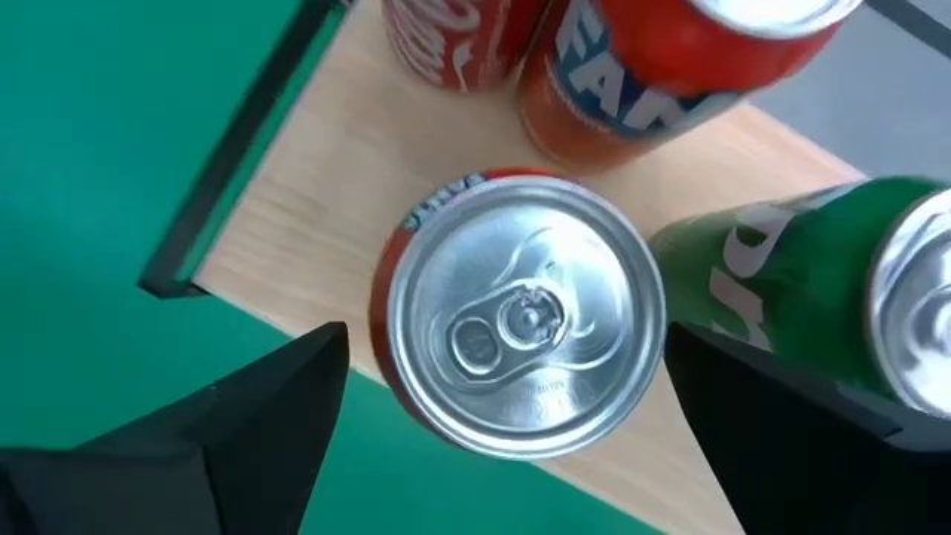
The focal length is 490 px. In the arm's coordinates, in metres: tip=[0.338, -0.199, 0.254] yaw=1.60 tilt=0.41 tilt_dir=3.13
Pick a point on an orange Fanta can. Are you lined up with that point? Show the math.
Orange Fanta can: pixel (520, 327)
Where the gripper would land: (519, 346)
Gap right in the picture ≈ -0.001 m
Gap up in the picture ≈ 0.005 m
Picture right, in the arm's axes = (cos(yaw), sin(yaw)) = (cos(1.60), sin(1.60)) = (-0.029, 1.000)
Picture up, in the arm's axes = (-sin(yaw), cos(yaw)) = (-1.000, -0.029)
Move = gap right × picture right + gap up × picture up = -0.001 × (-0.029, 1.000) + 0.005 × (-1.000, -0.029) = (-0.005, -0.001) m
Target = tip + move = (0.338, -0.199) + (-0.005, -0.001) = (0.333, -0.200) m
Length of the move = √((-0.005)² + (-0.001)²) = 0.005 m
Lined up (within 0.02 m)? 0.005 < 0.02, so yes
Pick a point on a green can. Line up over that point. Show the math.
Green can: pixel (810, 299)
Where the gripper would land: (519, 346)
Gap right in the picture ≈ 0.066 m
Gap up in the picture ≈ 0.010 m
Picture right, in the arm's axes = (cos(yaw), sin(yaw)) = (cos(1.60), sin(1.60)) = (-0.029, 1.000)
Picture up, in the arm's axes = (-sin(yaw), cos(yaw)) = (-1.000, -0.029)
Move = gap right × picture right + gap up × picture up = 0.066 × (-0.029, 1.000) + 0.010 × (-1.000, -0.029) = (-0.012, 0.066) m
Target = tip + move = (0.338, -0.199) + (-0.012, 0.066) = (0.326, -0.133) m
Length of the move = √((-0.012)² + 0.066²) = 0.067 m
Already lined up (within 0.02 m)? 0.067 ≥ 0.02, so no
